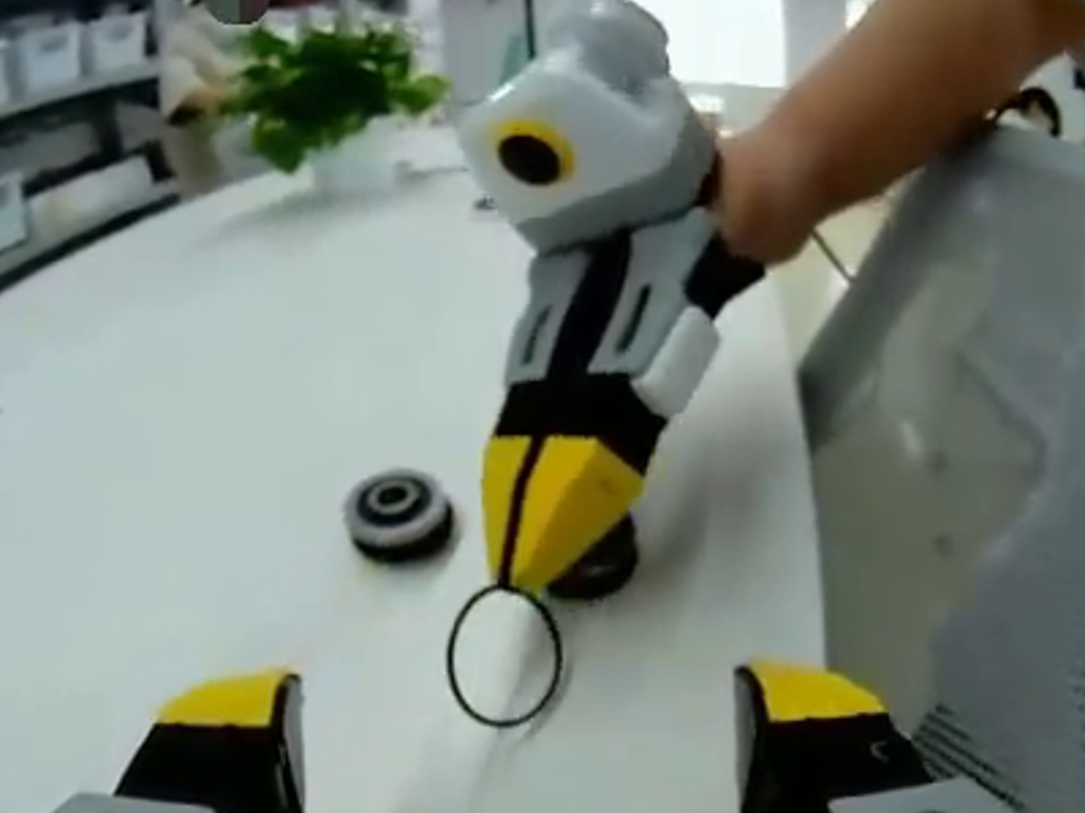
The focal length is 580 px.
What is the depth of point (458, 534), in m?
0.24
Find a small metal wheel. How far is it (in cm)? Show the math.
Position in the image: (398, 512)
Endpoints: (346, 516), (452, 516)
Size in the image = 452 - 346 = 106 px
Actual size: about 4.3 cm
Depth = focal length * actual size / size in the image = 580 * 4.3 / 106 = 23.5 cm
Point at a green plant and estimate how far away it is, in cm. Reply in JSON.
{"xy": [314, 91], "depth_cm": 72.2}
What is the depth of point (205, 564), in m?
0.22
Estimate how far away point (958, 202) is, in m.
0.23
